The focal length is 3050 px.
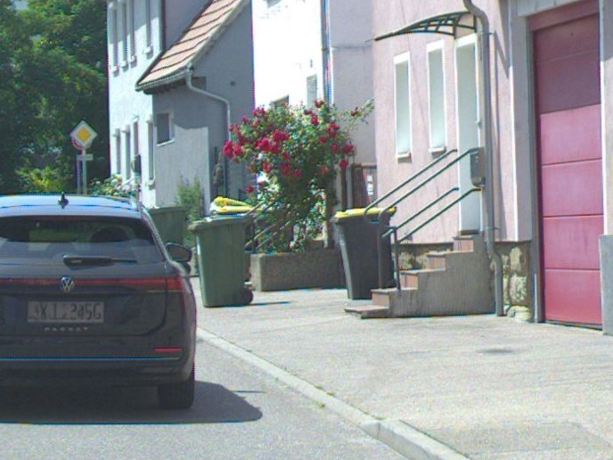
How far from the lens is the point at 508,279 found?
31.5 meters

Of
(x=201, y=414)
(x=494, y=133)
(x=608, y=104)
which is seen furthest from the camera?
(x=494, y=133)

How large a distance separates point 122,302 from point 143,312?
14cm

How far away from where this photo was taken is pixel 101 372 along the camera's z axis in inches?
766

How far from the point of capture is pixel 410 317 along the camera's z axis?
103 feet

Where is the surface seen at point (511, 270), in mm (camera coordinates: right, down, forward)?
(2125, 419, 31496)

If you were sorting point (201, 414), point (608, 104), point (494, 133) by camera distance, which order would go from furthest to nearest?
1. point (494, 133)
2. point (608, 104)
3. point (201, 414)

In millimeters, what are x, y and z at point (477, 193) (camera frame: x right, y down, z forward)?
(1863, -403, 33316)

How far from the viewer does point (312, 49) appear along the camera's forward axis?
44265mm

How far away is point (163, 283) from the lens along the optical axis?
19477mm

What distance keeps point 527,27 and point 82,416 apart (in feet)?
38.3

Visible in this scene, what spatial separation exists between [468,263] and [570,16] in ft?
11.3

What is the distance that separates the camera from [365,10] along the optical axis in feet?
132

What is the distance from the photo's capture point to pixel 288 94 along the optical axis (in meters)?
46.8

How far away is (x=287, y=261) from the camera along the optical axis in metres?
40.0

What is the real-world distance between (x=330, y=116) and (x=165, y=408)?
61.7 feet

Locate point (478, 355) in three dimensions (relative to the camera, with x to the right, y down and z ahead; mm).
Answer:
(1433, 1041, 25532)

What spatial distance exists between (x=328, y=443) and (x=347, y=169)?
2208cm

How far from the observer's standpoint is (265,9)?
52696 mm

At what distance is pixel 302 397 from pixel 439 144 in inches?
551

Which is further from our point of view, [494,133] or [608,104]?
[494,133]

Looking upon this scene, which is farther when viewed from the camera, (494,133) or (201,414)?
(494,133)
